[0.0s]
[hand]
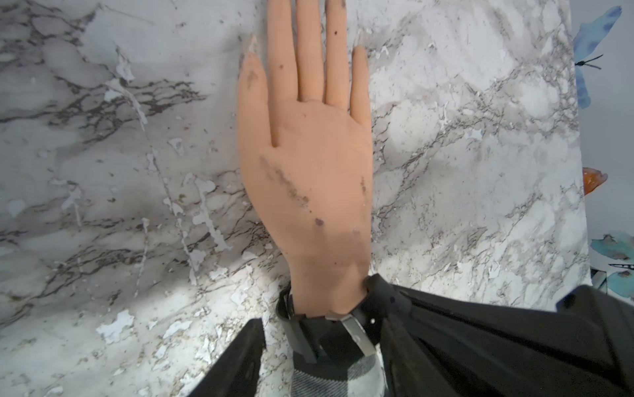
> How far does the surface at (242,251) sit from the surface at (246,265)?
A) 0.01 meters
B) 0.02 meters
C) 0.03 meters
A
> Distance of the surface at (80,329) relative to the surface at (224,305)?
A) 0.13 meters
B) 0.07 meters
B
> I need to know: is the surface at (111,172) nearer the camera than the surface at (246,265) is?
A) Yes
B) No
A
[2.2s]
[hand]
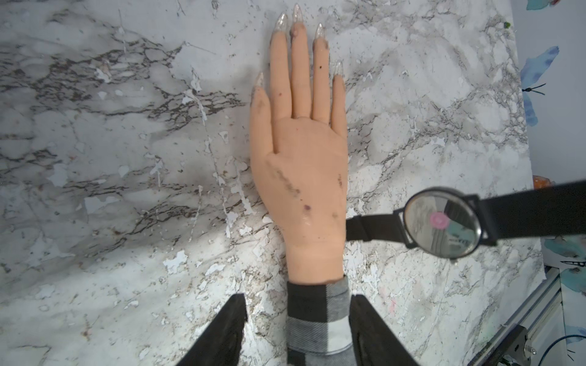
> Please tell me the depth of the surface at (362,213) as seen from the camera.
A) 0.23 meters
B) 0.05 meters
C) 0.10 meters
A
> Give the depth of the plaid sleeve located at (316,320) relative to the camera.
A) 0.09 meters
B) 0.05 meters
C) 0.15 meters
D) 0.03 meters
C
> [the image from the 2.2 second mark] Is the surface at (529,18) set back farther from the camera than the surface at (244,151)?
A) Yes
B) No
A
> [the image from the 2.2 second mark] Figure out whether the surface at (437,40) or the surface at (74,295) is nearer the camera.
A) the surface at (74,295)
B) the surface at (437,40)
A
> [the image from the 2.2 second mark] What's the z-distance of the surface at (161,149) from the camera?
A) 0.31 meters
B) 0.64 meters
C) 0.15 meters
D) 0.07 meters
C
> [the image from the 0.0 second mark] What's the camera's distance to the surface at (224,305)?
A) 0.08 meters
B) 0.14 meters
B
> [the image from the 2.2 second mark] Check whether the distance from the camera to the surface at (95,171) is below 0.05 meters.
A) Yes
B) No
B
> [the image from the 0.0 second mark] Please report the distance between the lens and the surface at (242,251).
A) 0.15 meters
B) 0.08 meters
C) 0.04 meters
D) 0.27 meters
A
